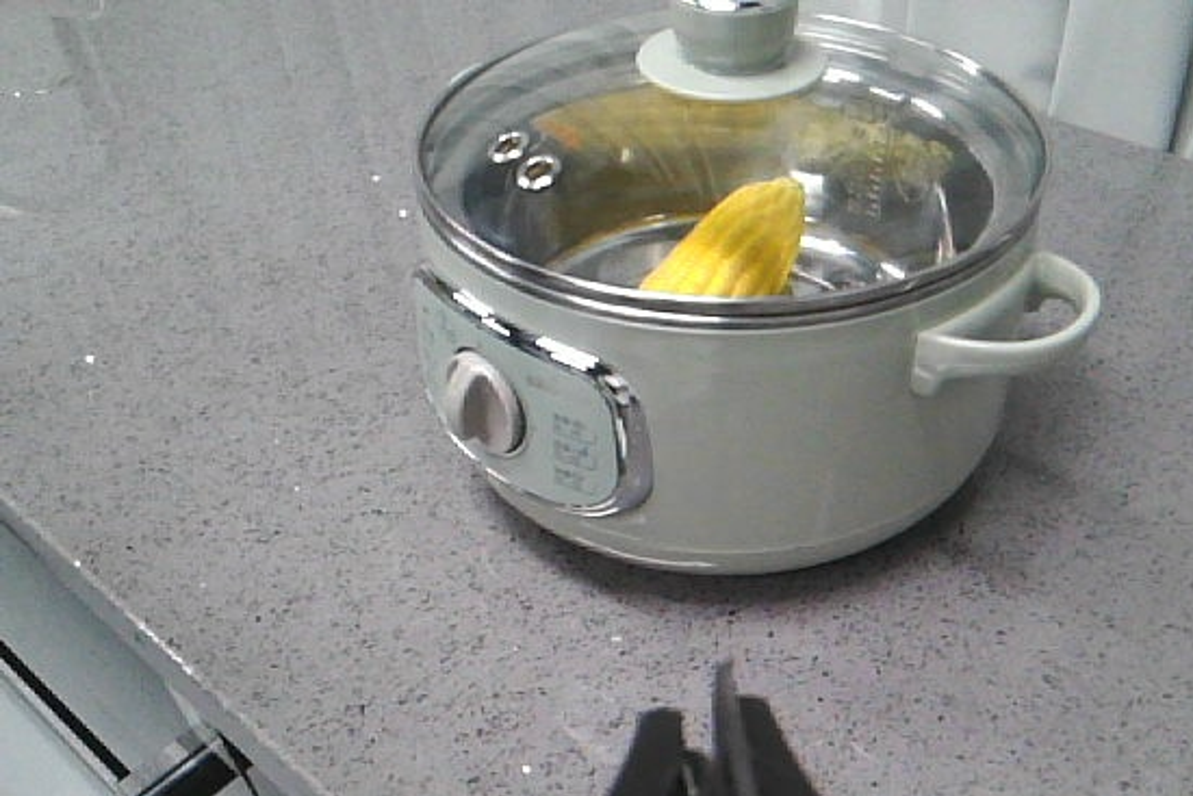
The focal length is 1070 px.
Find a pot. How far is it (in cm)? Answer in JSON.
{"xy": [738, 369], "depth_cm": 33.9}
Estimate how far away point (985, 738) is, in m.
0.378
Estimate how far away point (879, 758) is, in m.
0.373
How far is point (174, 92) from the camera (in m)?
0.766
